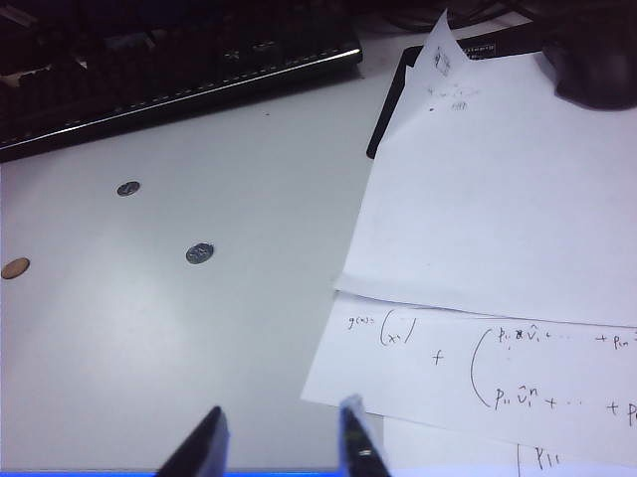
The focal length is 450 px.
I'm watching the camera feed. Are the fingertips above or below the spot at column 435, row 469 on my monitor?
Above
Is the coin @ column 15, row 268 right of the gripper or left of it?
Left
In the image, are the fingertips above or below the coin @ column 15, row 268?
Below
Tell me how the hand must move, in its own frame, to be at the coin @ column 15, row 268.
22.0cm to the left, then 11.0cm down, then 20.2cm forward
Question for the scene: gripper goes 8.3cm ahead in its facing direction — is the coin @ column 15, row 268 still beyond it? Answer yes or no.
Yes
